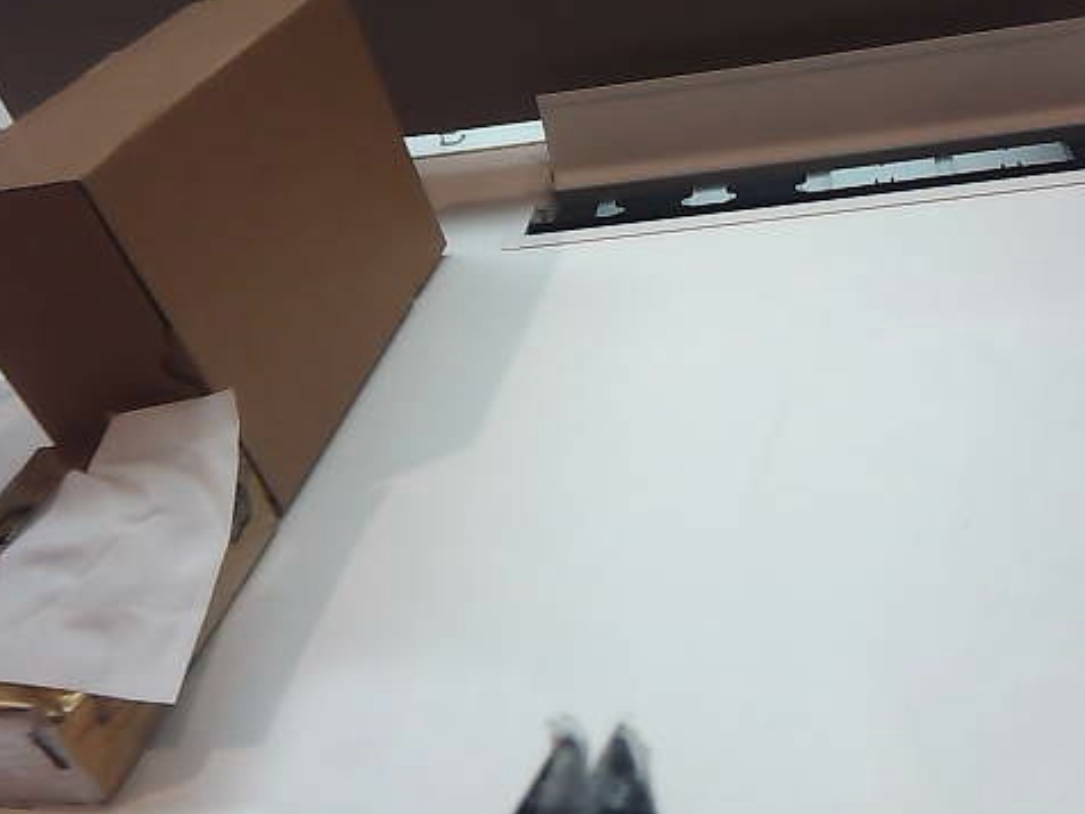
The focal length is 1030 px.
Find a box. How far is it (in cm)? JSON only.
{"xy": [206, 220], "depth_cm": 43.8}
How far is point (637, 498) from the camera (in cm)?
44.7
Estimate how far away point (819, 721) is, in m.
0.34
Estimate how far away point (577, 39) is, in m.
0.73
